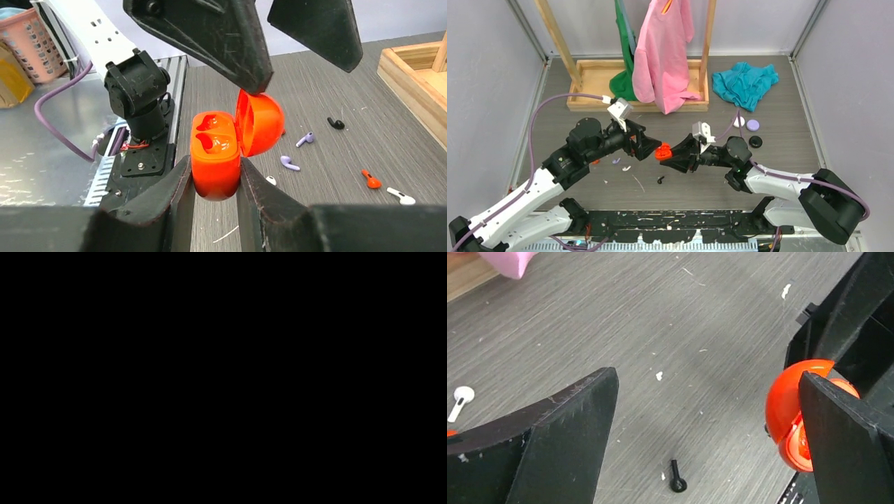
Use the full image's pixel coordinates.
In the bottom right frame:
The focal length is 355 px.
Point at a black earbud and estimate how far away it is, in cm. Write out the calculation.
Pixel: (678, 476)
Endpoints: (669, 466), (681, 492)
Apparent size = sqrt((681 - 669)^2 + (492 - 466)^2) = 29 px
Real size ≈ 2.7 cm
Depth = focal length * real size / apparent size = 355 * 2.7 / 29 = 33.1 cm
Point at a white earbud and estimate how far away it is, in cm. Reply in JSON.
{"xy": [461, 400], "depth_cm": 31.9}
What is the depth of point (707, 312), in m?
0.457
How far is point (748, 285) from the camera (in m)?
0.500
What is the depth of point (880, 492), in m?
0.078
